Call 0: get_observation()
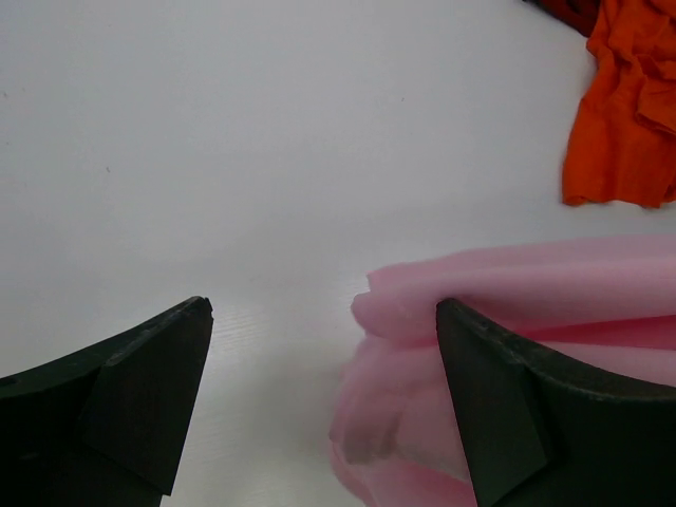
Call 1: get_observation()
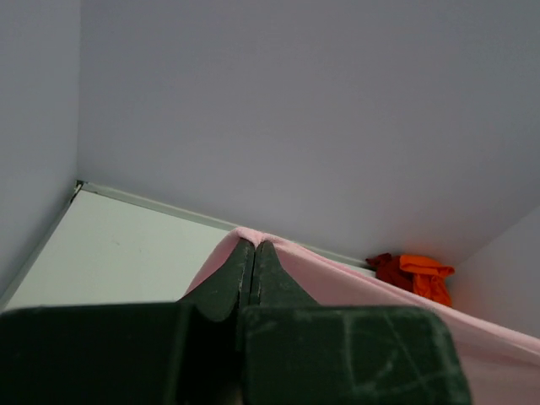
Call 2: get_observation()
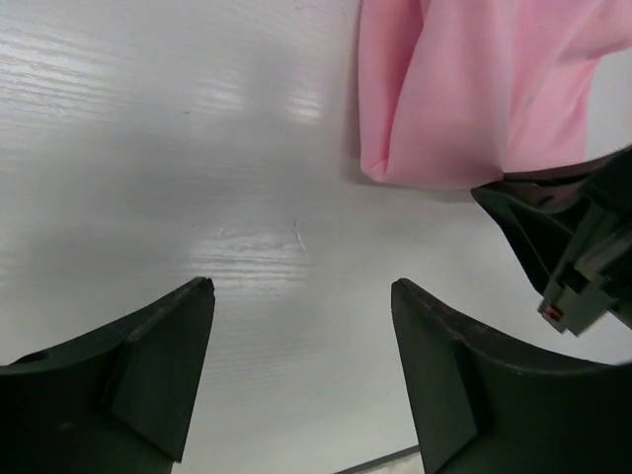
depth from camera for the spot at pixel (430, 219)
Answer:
275 millimetres.
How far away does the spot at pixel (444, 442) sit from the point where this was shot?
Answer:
91 millimetres.
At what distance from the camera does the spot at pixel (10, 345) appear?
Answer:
162 millimetres.
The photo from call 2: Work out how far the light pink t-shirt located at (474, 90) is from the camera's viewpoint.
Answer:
192 millimetres.
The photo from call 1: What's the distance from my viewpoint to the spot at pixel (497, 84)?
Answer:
654 millimetres.
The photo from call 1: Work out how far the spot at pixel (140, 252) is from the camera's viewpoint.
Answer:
762 millimetres.
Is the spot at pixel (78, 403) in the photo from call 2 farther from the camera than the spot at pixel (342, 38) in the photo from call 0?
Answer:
No.
